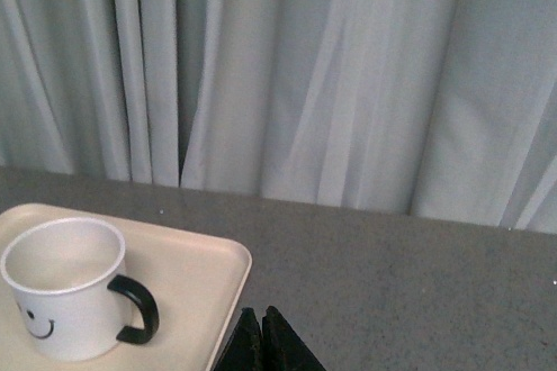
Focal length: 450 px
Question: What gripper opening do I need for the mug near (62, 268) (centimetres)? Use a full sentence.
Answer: A grasp on the mug near (62, 268) requires a jaw opening of about 8.5 cm.

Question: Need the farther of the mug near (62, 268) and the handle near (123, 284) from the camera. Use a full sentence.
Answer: Between the mug near (62, 268) and the handle near (123, 284), the one lying at greater depth is the mug.

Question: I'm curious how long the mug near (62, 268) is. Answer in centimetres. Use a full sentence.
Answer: Based on the photo, the length of the mug near (62, 268) is estimated at 11.8 cm.

